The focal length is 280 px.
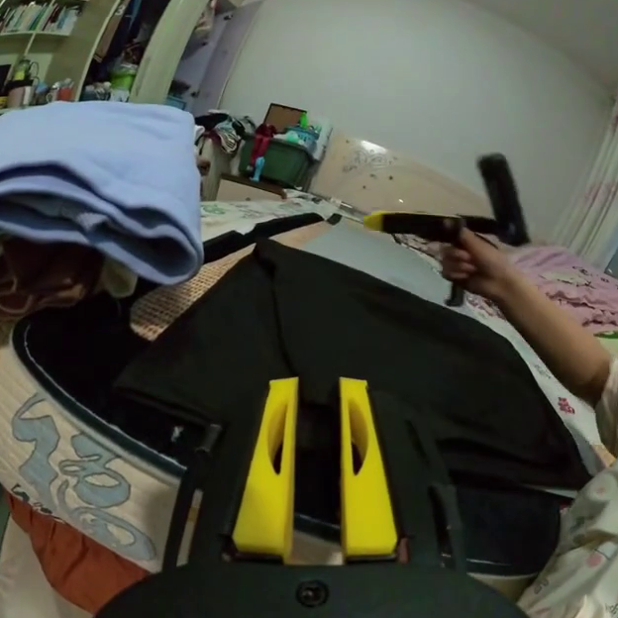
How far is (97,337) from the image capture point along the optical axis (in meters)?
0.179

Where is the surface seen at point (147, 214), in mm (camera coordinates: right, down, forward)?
(-96, -61, 152)

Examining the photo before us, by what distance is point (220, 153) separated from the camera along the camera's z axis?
2074 mm

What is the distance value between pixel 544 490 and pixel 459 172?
101.03 inches

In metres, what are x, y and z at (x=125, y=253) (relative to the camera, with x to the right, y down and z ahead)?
(-0.116, -0.041, 0.158)

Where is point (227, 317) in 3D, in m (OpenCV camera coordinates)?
(-0.076, 0.006, 0.254)

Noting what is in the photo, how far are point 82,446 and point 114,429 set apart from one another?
0.050m

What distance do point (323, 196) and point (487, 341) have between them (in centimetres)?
212.8

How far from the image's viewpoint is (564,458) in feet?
0.693

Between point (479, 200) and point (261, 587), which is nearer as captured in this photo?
point (261, 587)

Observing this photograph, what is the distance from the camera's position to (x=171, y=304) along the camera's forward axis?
255 millimetres

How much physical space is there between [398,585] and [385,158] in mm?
2583

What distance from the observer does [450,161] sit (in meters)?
2.076

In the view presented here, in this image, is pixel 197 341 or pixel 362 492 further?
pixel 197 341

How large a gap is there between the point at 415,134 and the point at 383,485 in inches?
105.70

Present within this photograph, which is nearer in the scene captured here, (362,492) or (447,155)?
(362,492)

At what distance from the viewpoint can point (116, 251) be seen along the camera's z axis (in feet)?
0.497

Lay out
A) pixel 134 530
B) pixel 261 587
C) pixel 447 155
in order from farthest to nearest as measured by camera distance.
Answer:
pixel 447 155 > pixel 134 530 > pixel 261 587

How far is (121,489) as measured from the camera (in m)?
0.132

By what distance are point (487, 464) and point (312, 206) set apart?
1.752m

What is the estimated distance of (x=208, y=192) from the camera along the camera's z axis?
2.241 m

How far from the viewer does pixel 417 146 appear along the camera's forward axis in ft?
6.885

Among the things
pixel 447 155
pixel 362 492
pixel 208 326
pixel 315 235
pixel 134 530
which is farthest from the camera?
pixel 447 155
